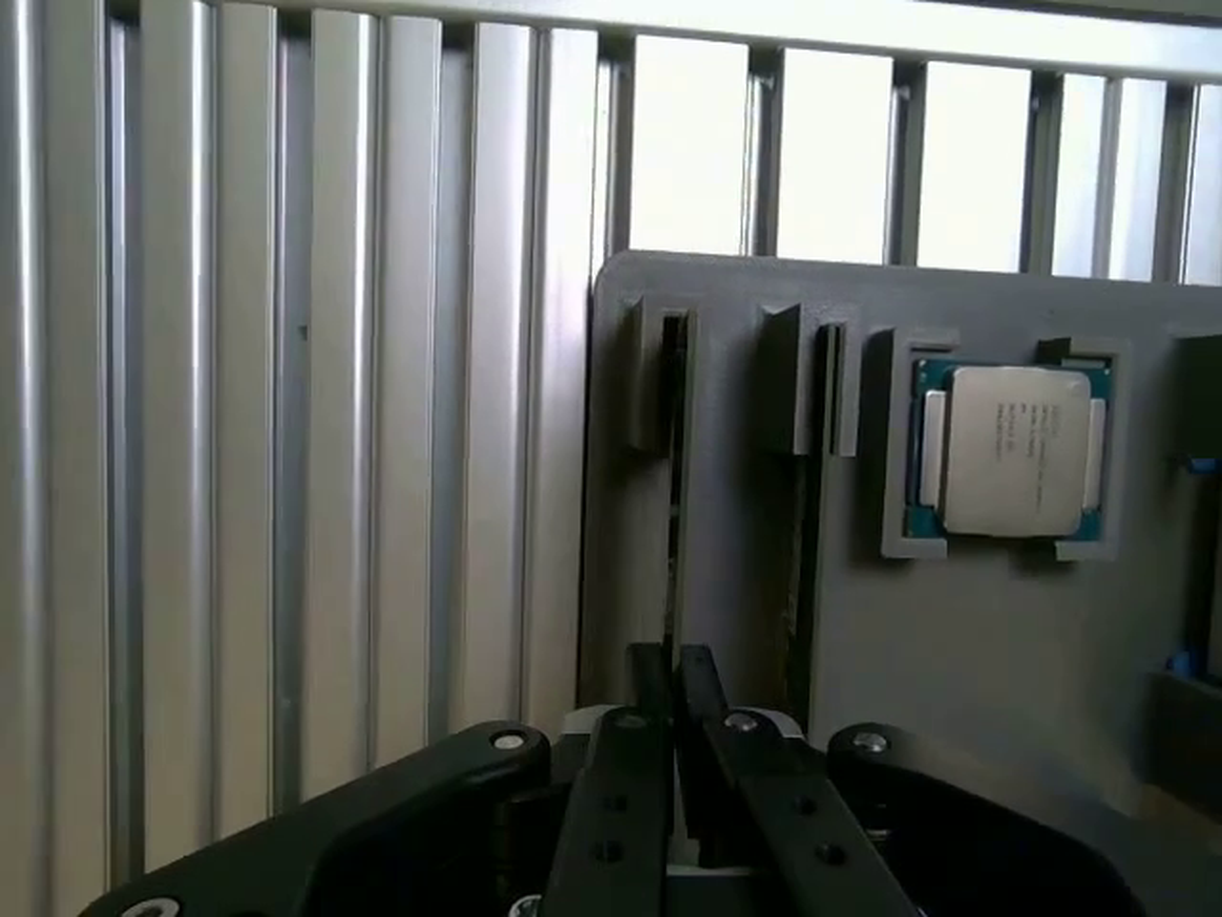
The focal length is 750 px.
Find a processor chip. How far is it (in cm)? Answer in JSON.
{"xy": [1016, 449], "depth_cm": 18.5}
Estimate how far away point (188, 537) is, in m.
0.188
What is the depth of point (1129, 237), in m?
0.210
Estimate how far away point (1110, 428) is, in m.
0.191
